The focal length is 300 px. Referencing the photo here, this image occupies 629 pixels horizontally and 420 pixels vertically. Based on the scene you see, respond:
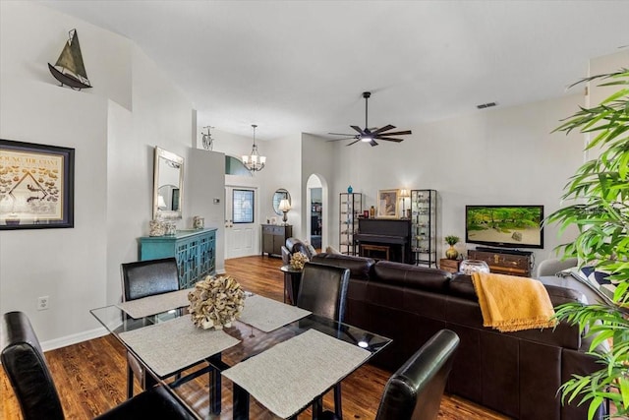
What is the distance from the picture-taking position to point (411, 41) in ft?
11.2

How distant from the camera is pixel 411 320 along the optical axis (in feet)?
7.80

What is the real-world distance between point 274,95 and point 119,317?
4.19m

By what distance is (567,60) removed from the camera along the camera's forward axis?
380 centimetres

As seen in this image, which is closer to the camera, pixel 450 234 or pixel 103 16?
pixel 103 16

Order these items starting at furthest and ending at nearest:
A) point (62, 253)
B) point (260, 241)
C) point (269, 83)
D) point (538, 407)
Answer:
point (260, 241), point (269, 83), point (62, 253), point (538, 407)

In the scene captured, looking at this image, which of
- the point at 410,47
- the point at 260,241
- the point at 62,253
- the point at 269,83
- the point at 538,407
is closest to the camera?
the point at 538,407

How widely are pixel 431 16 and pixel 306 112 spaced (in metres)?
3.23

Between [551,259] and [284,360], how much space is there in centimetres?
494

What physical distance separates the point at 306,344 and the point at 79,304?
9.21 ft

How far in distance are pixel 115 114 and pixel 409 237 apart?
561 cm

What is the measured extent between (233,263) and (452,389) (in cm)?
578

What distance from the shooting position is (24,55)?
279 centimetres

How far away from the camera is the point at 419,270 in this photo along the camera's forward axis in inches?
94.9

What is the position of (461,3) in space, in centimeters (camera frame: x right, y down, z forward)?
(139, -195, 279)

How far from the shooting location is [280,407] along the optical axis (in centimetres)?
104

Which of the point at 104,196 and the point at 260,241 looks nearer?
the point at 104,196

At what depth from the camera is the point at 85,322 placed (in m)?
3.06

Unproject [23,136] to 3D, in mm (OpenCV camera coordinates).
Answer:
(-2613, -661, 2652)

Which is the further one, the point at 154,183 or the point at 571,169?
the point at 571,169

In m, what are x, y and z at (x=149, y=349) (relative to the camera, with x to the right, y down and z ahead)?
(-0.78, 0.66, 1.40)

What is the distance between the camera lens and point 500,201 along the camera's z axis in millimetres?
5719

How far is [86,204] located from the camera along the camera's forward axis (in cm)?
303
